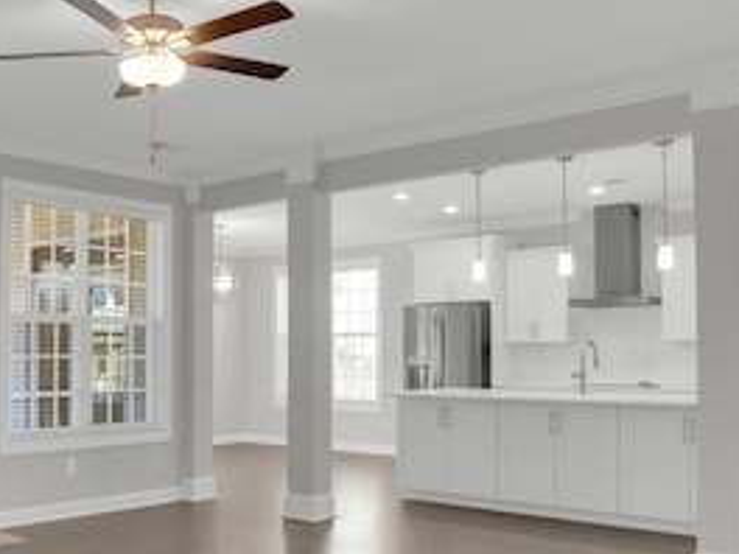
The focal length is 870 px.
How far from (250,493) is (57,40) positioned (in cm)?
481

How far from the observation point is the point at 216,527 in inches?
242

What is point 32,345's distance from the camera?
6.18 meters

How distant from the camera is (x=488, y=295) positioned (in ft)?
33.5

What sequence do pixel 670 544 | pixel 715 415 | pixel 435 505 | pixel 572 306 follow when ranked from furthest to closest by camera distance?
pixel 572 306 → pixel 435 505 → pixel 670 544 → pixel 715 415

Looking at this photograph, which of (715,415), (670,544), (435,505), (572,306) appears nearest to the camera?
(715,415)

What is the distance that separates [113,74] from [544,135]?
8.68 feet

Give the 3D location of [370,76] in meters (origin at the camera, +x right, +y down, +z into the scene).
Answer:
(-0.03, -1.10, 5.10)

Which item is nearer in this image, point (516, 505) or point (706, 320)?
point (706, 320)

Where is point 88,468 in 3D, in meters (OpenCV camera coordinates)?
(-2.19, 1.50, 6.43)

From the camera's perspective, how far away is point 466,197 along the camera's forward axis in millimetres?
8868

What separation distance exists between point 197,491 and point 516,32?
4553 millimetres

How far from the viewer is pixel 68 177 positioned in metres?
6.47

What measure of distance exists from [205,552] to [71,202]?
291 centimetres

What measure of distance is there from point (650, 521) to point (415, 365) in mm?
4078

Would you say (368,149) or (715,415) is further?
(368,149)

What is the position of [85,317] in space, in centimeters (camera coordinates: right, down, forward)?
(-225, 31, 659)

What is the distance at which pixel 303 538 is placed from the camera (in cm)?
588

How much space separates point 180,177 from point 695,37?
4003mm

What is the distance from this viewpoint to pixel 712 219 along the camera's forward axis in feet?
17.2

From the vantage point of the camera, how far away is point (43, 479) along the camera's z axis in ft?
19.9

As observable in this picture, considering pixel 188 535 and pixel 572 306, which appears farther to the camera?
pixel 572 306

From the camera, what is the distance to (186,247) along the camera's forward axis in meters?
7.40
